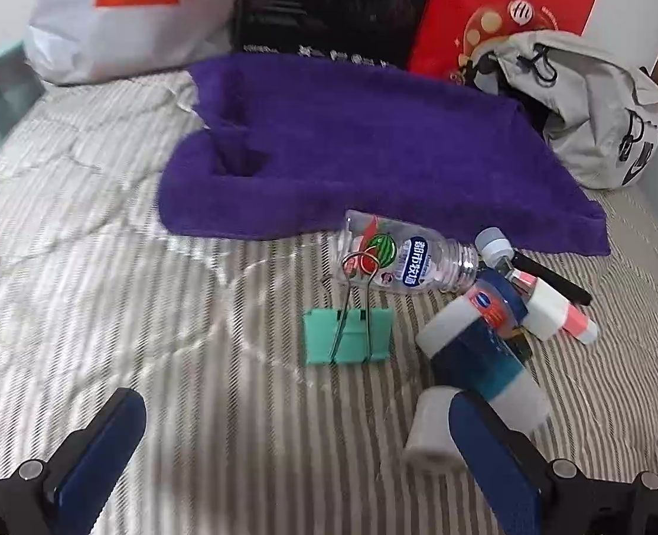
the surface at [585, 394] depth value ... 0.19 meters
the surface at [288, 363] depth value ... 0.17 meters
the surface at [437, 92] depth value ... 0.36 meters
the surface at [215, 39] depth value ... 0.34 meters
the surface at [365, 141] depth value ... 0.29 meters
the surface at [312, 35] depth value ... 0.36 meters
